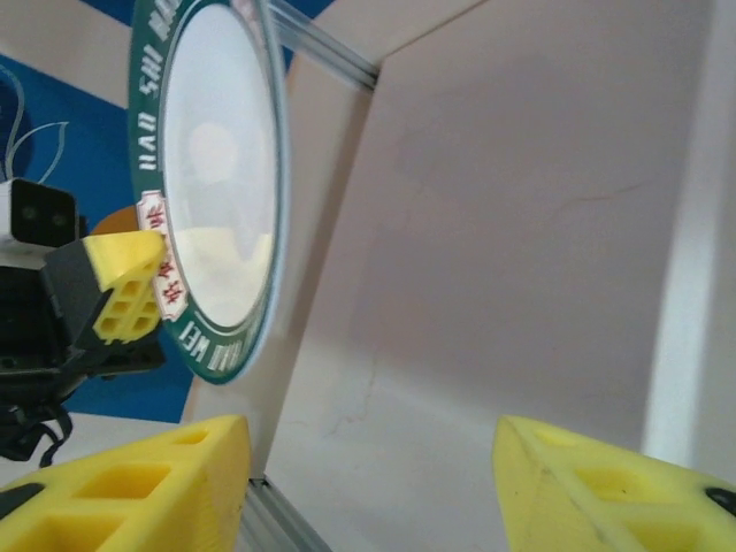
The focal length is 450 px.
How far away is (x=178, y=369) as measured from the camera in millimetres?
662

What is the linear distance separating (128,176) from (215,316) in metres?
0.50

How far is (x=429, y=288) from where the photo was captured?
0.51 metres

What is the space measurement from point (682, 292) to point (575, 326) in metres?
0.08

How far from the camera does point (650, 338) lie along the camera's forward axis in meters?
0.31

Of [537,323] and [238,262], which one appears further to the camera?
[537,323]

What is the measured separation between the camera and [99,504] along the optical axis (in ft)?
0.20

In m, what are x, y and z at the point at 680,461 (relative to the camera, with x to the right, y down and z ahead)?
(0.195, 0.115, 0.278)

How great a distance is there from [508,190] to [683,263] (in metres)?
0.18

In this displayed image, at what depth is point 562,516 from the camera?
0.06m

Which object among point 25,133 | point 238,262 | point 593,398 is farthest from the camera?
point 25,133

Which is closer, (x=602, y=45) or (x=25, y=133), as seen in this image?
(x=602, y=45)

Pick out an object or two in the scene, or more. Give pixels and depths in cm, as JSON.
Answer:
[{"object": "held plate", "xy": [212, 174], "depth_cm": 21.4}]

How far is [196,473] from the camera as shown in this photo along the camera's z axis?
0.07 m

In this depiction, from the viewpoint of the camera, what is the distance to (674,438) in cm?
28.4

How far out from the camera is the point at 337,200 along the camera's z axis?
778mm

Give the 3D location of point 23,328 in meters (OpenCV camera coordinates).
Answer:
(-0.187, 0.029, 0.245)

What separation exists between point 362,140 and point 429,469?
20.32 inches
